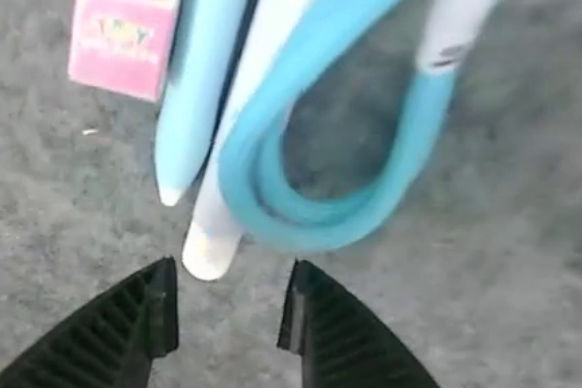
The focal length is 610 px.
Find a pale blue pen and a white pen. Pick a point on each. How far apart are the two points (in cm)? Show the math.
Pale blue pen: at (214, 24), depth ≈ 11.2 cm
White pen: at (268, 23), depth ≈ 11.1 cm
Difference across the image ≈ 1.0 cm
Depth difference = 11.2 - 11.1 = 0.1 cm
Total distance = sqrt(difference across the image^2 + depth difference^2) = sqrt(1.0^2 + 0.1^2) = 1.0 cm
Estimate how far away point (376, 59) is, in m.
0.119
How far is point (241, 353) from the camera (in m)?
0.167
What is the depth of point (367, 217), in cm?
13.3
